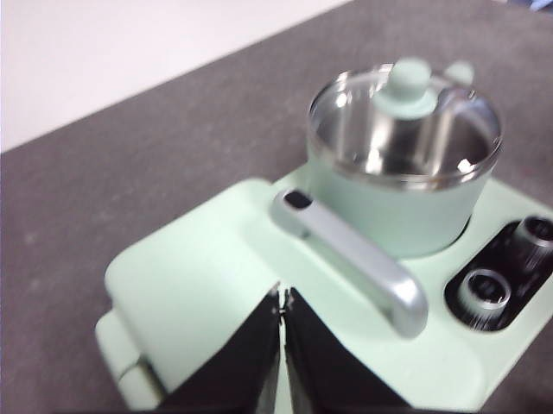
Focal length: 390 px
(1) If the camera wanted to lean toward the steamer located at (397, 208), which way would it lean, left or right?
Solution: right
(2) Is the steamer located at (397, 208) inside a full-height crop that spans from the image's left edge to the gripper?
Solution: no
